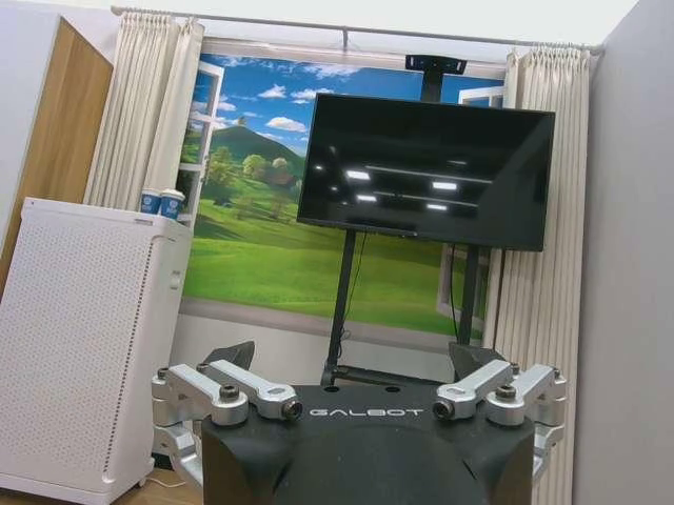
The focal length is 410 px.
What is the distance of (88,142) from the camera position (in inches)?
73.29

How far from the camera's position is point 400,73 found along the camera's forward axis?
6.479 ft

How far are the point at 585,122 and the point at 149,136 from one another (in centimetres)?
192.7

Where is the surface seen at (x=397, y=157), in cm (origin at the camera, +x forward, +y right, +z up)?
(165.6, 26.3, 39.6)

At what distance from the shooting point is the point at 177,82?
6.303 feet

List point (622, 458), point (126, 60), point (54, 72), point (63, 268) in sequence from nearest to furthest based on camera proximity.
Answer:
point (622, 458) < point (63, 268) < point (54, 72) < point (126, 60)

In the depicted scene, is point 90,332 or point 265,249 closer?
point 90,332

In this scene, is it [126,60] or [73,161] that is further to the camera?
[126,60]

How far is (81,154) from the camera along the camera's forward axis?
182.7 centimetres

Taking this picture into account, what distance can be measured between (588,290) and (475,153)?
0.717 metres

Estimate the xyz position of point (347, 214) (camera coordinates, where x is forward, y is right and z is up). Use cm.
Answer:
(165.7, 6.1, 16.8)

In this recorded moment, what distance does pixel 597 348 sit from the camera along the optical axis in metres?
1.537

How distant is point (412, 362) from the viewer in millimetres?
1802

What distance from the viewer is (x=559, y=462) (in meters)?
1.551

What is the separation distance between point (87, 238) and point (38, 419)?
0.646 m

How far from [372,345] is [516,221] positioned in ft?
2.586

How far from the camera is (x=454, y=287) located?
1.828 metres

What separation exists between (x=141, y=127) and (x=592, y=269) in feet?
6.710

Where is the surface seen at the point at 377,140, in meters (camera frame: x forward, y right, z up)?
(1.674, 0.185, 0.469)

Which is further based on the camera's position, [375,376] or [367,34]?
[367,34]

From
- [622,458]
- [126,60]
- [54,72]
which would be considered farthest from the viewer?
[126,60]

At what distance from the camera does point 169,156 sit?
6.252 ft

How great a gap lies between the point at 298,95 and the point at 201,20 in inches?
25.35
